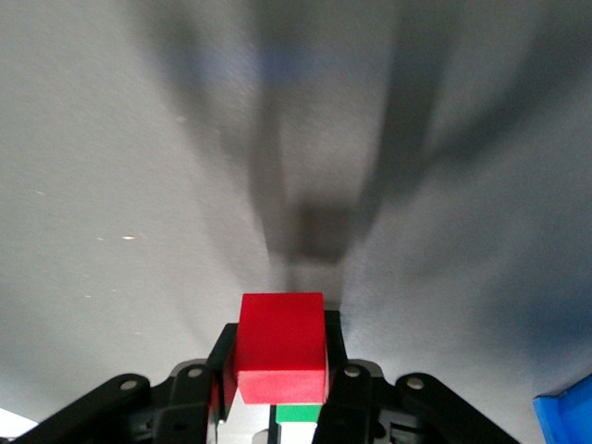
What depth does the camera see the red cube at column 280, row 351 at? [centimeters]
About 12.7 centimeters.
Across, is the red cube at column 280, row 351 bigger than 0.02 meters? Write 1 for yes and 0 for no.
1
